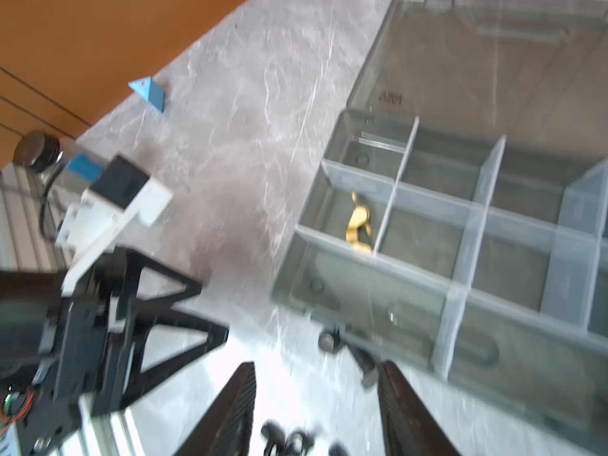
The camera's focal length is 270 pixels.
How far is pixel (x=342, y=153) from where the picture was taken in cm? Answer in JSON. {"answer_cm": 31.0}
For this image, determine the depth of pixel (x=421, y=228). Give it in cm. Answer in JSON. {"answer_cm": 27.1}
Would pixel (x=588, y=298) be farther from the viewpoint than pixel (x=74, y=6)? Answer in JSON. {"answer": false}
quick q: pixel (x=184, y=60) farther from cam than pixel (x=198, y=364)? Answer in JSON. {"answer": true}
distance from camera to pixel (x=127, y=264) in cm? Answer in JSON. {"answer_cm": 25.5}
